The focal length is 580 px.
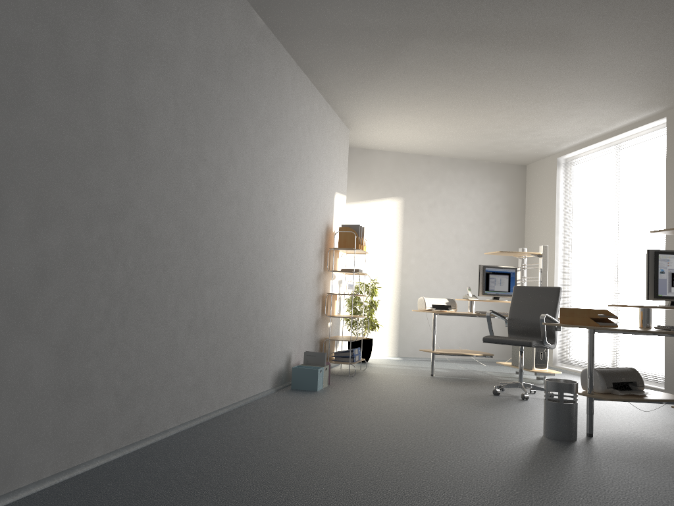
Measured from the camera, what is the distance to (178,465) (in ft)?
9.24

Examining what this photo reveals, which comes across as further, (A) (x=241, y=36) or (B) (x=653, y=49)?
(B) (x=653, y=49)

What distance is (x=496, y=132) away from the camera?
24.0 feet

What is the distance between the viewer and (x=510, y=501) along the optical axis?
2.54 m

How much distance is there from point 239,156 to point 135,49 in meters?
1.36

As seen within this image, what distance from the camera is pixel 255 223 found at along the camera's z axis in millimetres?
4582

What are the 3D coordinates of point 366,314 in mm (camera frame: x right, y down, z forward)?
(401, 844, 8001)

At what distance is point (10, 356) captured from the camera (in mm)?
2258

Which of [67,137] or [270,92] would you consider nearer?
[67,137]

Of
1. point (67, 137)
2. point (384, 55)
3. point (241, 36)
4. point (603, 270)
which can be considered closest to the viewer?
point (67, 137)

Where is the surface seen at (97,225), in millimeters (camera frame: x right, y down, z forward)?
(-1124, -128, 2734)

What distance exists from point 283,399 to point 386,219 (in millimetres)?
4235

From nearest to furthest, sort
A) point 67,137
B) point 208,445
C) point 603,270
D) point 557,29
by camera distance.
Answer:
point 67,137 < point 208,445 < point 557,29 < point 603,270

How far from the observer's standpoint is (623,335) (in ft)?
22.2

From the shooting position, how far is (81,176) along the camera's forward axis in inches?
103

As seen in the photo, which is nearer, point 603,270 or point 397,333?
point 603,270

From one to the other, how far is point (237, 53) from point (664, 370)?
5287 mm

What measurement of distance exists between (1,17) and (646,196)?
260 inches

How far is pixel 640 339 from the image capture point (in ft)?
21.8

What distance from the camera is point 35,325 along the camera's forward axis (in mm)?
2379

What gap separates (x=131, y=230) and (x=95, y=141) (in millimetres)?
504

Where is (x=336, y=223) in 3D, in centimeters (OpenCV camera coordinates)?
(0, -36, 705)

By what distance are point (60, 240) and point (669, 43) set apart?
185 inches
